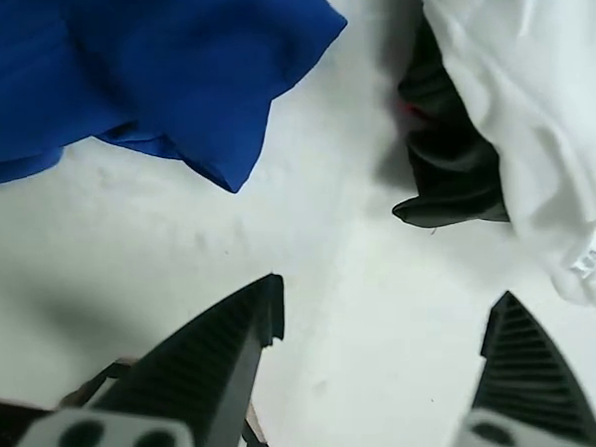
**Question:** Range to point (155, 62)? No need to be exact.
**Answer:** 18 cm

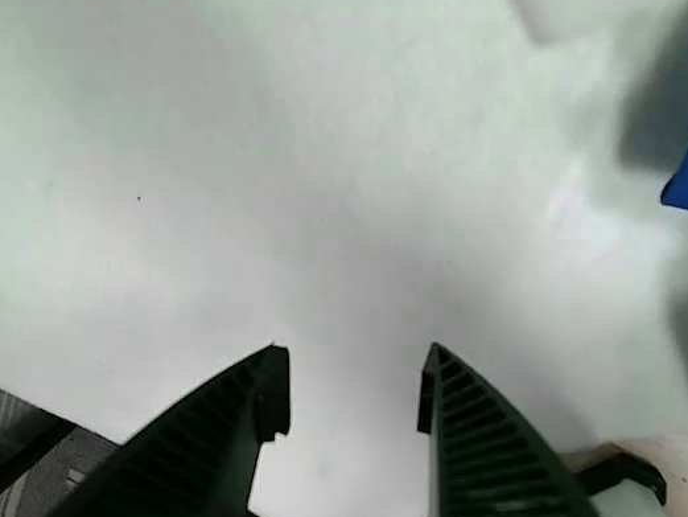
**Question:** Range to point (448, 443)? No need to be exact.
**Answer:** 10 cm

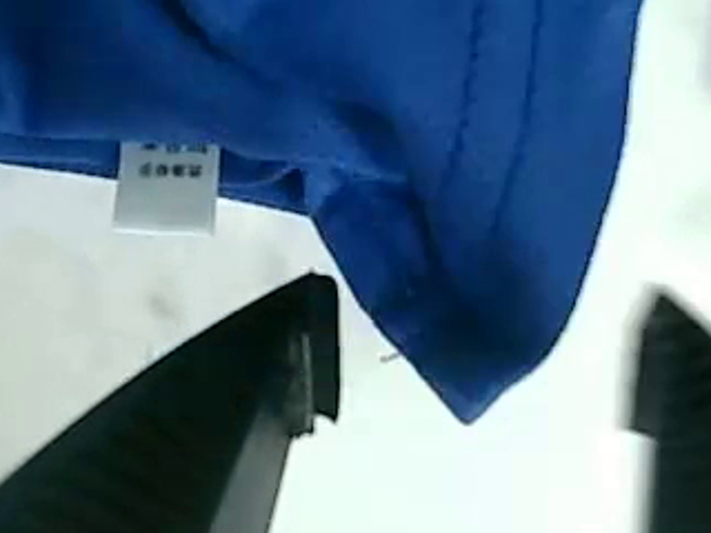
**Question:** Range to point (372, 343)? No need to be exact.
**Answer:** 17 cm

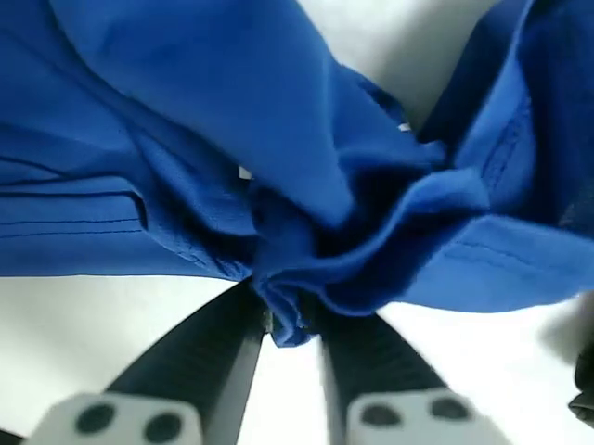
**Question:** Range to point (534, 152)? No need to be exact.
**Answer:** 13 cm

